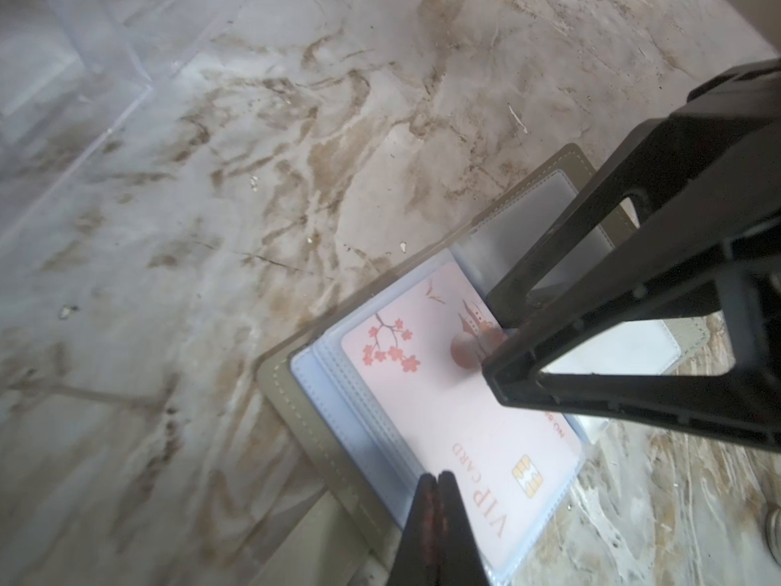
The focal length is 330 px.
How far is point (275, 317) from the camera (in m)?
0.111
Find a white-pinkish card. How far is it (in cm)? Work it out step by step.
Pixel: (509, 451)
Edges: (394, 300), (544, 516)
Size in the image = √((544 − 394)² + (516 − 300)²) = 263 px
Physical size ≈ 8.8 cm
Depth = focal length × physical size / size in the image = 330 × 8.8 / 263 = 11.0 cm
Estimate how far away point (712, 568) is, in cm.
15.3
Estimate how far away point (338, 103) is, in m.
0.146
